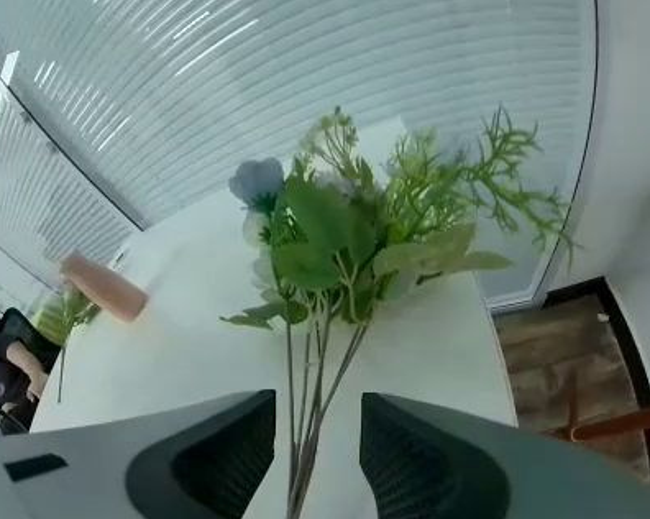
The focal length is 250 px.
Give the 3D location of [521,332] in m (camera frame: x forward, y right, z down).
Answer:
(0.790, 0.759, 0.269)

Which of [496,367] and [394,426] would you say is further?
[496,367]

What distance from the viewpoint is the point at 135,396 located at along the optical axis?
242mm

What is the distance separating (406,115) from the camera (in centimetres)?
38.2

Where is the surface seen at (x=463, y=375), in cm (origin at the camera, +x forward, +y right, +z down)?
(14.9, 9.7, 7.9)

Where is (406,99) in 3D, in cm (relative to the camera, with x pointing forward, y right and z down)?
(36.3, 13.2, -26.3)

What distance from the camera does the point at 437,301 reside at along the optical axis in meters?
0.191

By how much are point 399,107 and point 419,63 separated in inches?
3.06

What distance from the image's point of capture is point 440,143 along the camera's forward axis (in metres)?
0.411

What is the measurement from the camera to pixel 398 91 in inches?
13.96

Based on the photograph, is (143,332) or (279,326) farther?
(143,332)

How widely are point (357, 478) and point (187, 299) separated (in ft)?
0.963

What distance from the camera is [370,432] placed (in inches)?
3.35

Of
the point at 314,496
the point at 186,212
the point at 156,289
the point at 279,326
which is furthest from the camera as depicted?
the point at 186,212

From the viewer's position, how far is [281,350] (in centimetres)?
21.1

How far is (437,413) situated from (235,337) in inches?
8.51

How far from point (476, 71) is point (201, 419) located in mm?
512

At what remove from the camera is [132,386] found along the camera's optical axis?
254 mm

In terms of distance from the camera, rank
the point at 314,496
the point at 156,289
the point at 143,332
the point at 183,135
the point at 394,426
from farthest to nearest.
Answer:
the point at 183,135 > the point at 156,289 > the point at 143,332 > the point at 314,496 > the point at 394,426

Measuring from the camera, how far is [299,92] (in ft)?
1.205

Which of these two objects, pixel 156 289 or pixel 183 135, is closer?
pixel 156 289

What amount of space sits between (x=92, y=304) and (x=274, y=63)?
0.627 metres

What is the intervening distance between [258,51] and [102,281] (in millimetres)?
423
